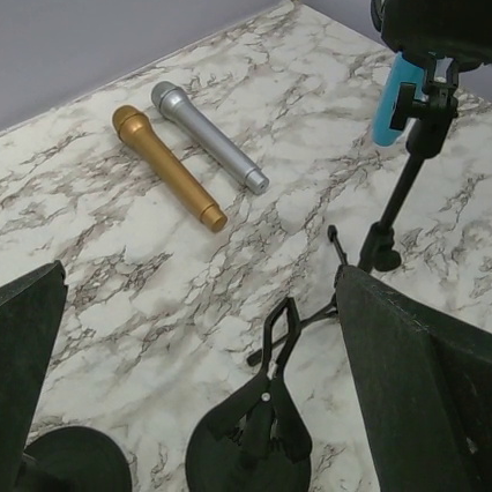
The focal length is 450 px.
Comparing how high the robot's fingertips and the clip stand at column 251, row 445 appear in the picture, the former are higher.
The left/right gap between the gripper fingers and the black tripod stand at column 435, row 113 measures 13.4 cm right.
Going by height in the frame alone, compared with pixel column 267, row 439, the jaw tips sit higher.
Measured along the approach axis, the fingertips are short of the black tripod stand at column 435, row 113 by 13.6 cm.
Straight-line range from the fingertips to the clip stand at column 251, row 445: 11.2 cm.
